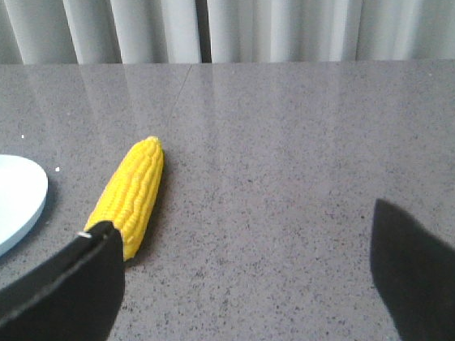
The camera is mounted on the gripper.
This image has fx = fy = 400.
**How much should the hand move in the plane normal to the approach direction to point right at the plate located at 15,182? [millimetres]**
left: 256mm; down: 134mm

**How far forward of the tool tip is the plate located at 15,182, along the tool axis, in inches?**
11.9in

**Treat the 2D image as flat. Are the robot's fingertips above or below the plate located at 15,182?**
below

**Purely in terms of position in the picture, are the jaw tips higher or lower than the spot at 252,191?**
lower

